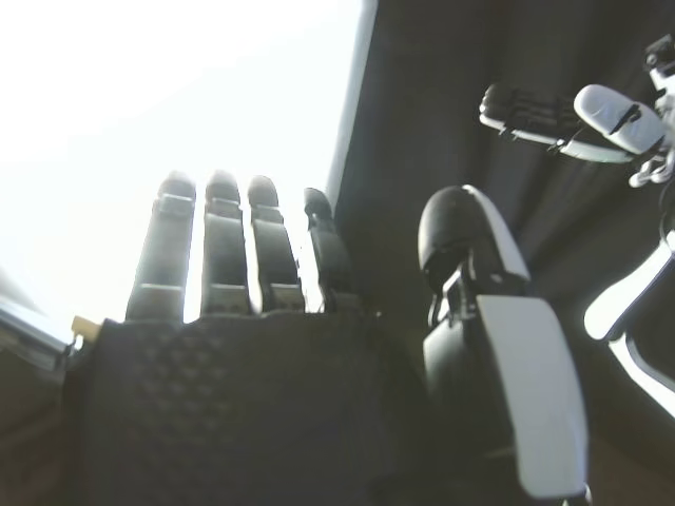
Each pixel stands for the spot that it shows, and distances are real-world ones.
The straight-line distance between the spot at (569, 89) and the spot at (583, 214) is 0.29m.
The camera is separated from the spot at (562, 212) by 0.81m.
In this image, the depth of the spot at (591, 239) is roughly 0.79m.
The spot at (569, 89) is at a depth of 0.70m.
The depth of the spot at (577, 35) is 0.64m.
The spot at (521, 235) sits 0.89m from the camera.
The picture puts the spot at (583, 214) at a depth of 0.78m.
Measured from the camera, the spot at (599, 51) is 0.64m away.
